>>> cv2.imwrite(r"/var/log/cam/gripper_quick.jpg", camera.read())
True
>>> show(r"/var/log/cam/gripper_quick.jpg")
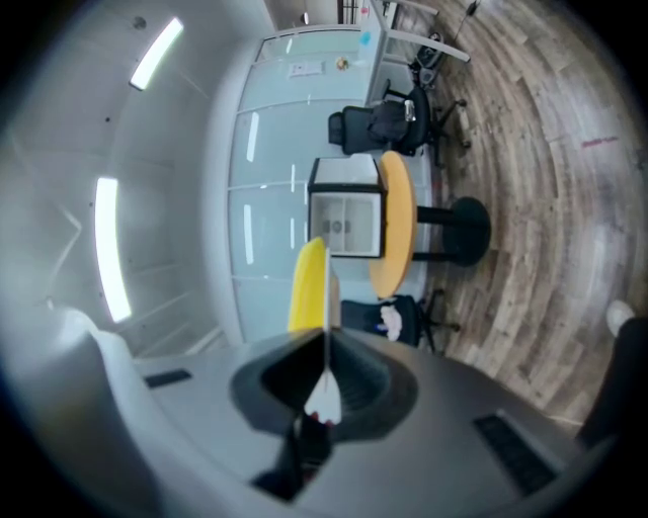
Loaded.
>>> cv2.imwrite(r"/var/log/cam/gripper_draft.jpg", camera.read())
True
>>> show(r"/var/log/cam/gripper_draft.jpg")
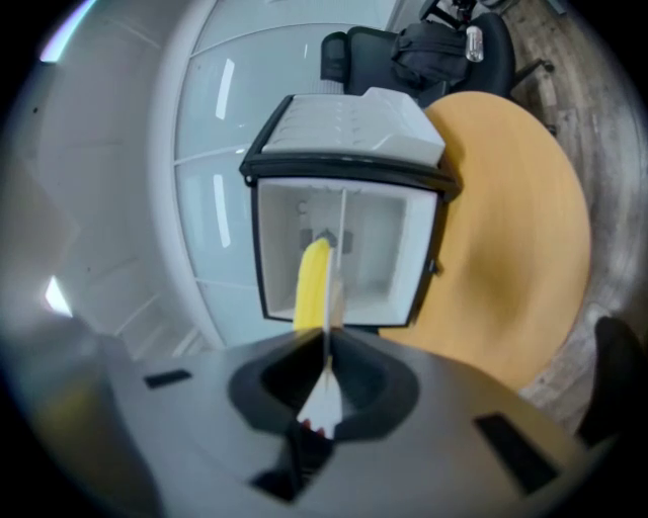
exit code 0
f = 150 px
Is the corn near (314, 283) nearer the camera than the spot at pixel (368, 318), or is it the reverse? That would be the corn near (314, 283).
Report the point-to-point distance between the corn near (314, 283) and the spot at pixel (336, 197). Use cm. ~41.5 centimeters
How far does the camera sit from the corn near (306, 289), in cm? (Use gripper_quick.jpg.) The corn near (306, 289) sits about 13.9 centimeters away.
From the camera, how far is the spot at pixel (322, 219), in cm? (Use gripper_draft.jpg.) The camera is 51.9 centimeters from the spot at pixel (322, 219).
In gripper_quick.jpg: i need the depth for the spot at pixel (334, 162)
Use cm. 96.3 centimeters.
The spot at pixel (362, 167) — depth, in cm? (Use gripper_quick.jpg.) It's roughly 85.8 centimeters from the lens.
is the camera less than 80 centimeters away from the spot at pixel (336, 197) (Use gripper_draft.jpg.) yes
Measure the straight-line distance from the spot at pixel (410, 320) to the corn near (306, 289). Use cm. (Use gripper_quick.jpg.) Roughly 126.1 centimeters in a straight line.
